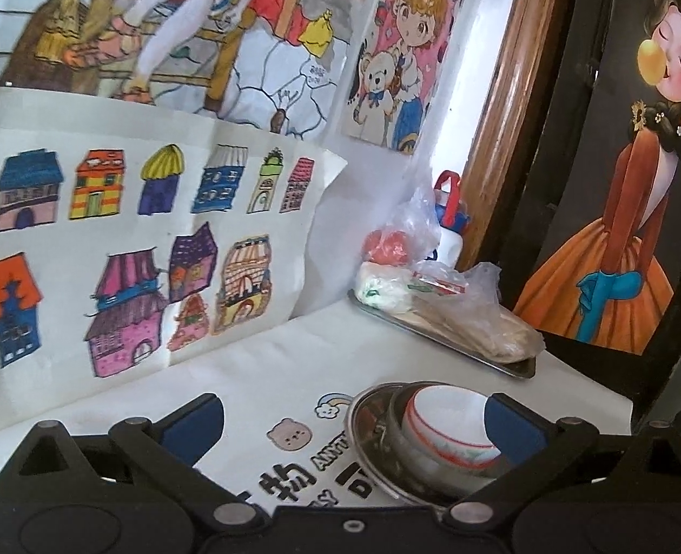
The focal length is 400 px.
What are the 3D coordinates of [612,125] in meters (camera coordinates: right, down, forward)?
(0.706, -0.410, 0.829)

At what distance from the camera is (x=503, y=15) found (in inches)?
24.61

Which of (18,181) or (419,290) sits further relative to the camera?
(419,290)

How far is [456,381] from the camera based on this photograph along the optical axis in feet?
1.629

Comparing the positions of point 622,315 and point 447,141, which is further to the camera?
point 622,315

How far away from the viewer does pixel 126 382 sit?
326 millimetres

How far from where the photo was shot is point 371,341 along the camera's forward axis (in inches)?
21.27

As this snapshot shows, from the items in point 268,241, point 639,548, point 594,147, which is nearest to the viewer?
point 639,548

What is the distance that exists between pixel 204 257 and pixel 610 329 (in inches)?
47.45

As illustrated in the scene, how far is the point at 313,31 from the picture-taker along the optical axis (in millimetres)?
350

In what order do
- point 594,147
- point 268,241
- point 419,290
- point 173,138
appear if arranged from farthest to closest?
1. point 594,147
2. point 419,290
3. point 268,241
4. point 173,138

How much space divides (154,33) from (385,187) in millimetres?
461

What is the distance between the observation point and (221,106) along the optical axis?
1.013ft

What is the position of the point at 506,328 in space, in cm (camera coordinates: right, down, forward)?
(24.7, 7.6, 56.3)

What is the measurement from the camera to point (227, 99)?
31.0 cm

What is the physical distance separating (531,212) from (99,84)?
94.2cm

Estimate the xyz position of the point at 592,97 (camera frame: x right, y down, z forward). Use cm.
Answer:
(62.9, -46.5, 80.5)

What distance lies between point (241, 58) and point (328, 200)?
24.3 centimetres

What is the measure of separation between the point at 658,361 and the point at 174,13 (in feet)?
5.529

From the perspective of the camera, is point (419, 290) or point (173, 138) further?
point (419, 290)

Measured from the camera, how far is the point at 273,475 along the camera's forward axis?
0.287m

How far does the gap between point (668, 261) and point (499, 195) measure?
2.618ft

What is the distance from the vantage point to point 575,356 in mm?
1082
